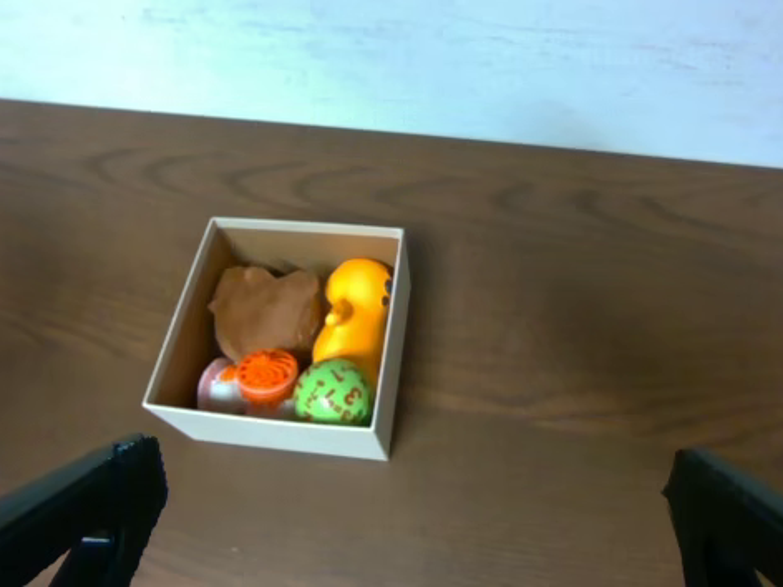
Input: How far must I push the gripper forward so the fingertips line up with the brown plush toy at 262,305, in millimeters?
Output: 361
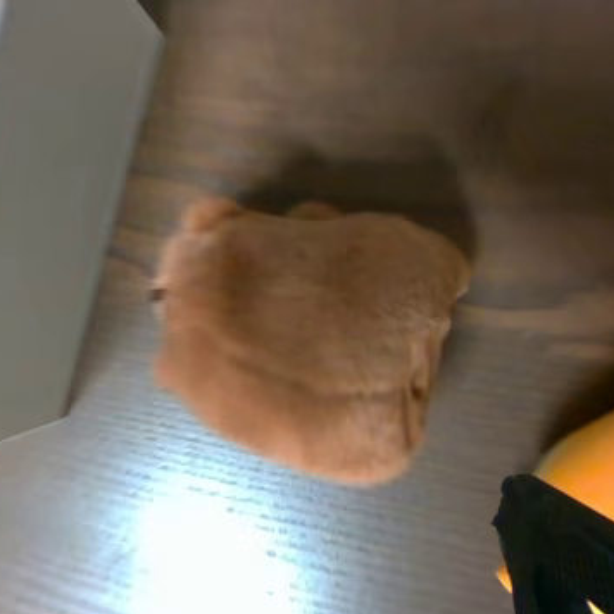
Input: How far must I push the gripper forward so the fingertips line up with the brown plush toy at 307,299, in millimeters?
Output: 72
